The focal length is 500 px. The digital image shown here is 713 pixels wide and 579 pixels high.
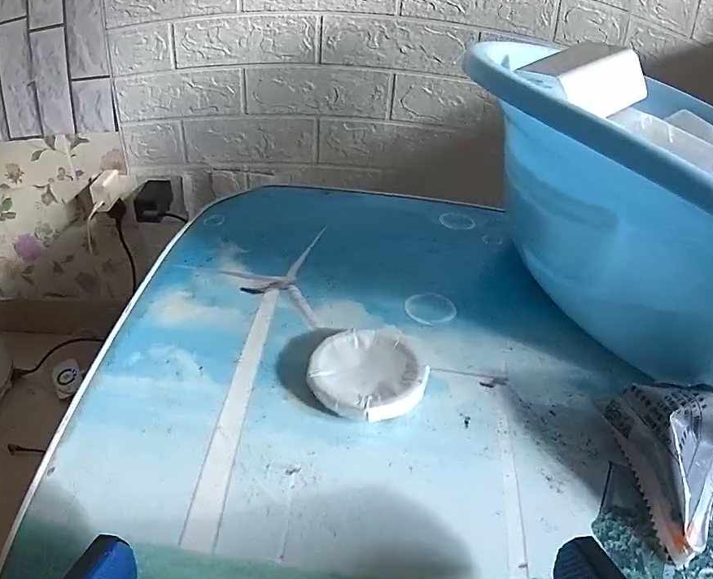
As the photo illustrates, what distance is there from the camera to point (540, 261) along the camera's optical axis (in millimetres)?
191

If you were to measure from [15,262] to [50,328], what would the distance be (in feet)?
0.534

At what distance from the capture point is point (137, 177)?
2.332 ft

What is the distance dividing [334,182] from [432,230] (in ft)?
1.572

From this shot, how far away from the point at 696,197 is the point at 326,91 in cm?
58.8

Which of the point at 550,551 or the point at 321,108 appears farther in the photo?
the point at 321,108

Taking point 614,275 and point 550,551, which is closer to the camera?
point 550,551

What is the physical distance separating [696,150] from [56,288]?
0.993 meters

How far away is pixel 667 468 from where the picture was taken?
0.120 metres

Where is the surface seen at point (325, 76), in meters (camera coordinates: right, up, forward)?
(-0.037, 0.281, 0.612)

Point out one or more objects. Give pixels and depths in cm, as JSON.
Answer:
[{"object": "table", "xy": [258, 472], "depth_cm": 13.2}, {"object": "blue basin", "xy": [691, 276], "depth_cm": 12.9}]

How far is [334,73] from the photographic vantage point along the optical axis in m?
0.610

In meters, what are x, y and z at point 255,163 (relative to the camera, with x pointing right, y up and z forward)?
(-0.140, 0.185, 0.692)

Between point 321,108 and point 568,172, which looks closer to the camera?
point 568,172

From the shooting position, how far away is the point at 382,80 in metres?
0.611

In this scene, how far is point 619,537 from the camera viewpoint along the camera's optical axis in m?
0.119

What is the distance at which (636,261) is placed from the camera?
0.142 meters

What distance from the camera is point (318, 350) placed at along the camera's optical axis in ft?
0.534
